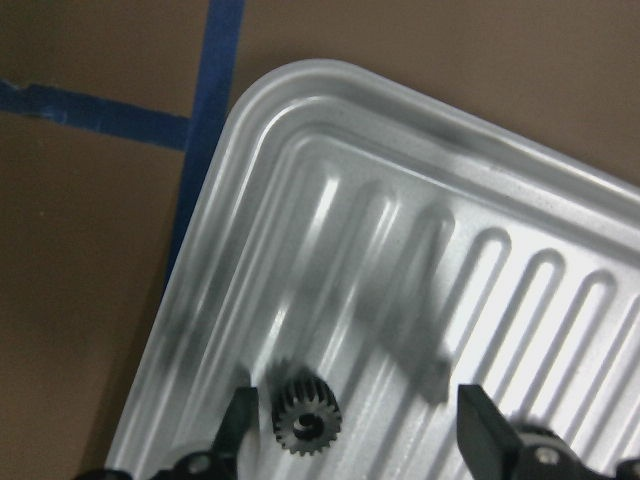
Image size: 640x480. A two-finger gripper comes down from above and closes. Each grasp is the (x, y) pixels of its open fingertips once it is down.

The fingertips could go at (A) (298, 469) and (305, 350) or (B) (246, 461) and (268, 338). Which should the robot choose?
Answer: A

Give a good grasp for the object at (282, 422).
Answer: [[237, 413], [372, 404]]

